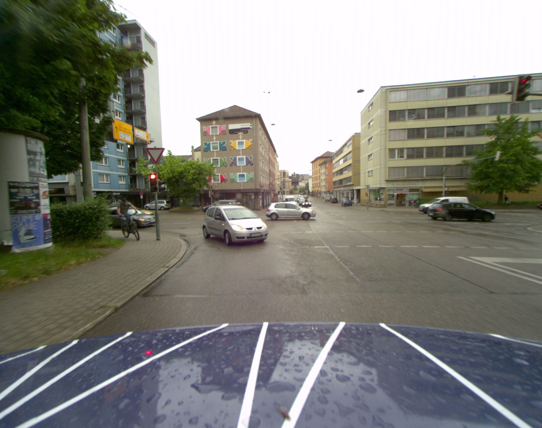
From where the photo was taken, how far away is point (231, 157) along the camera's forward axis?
38553 millimetres

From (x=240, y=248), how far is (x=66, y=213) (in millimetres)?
6055

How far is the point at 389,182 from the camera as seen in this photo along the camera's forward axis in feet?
122

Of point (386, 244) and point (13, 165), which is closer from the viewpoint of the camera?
point (13, 165)

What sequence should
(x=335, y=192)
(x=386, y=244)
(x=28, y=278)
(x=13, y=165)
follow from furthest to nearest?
(x=335, y=192) → (x=386, y=244) → (x=13, y=165) → (x=28, y=278)

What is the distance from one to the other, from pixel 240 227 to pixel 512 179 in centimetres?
3883

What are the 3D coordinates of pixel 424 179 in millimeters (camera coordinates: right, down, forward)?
(24435, -5489, 36769)

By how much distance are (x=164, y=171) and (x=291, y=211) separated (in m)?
18.0

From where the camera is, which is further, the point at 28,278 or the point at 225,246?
the point at 225,246

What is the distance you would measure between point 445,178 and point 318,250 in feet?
129

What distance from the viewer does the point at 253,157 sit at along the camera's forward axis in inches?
1505

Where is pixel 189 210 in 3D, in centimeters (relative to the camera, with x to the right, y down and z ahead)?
(-1161, -58, 3176)

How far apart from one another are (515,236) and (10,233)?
1845 centimetres

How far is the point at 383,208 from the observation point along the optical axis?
36063 mm

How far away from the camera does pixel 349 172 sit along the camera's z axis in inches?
2243

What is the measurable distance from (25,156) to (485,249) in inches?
546

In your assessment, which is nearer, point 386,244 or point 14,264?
point 14,264

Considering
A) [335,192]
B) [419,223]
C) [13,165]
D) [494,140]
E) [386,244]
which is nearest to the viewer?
[13,165]

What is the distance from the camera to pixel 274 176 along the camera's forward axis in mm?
65590

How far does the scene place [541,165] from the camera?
28.6 m

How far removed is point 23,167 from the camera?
562 cm

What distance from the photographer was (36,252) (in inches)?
235

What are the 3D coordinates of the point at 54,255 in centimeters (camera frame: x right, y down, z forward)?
(-618, 117, 636)
